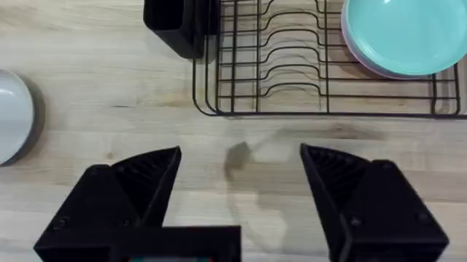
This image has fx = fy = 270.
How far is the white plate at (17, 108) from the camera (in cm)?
48.3
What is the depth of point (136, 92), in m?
0.456
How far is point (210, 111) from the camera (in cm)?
44.2
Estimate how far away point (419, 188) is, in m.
0.402
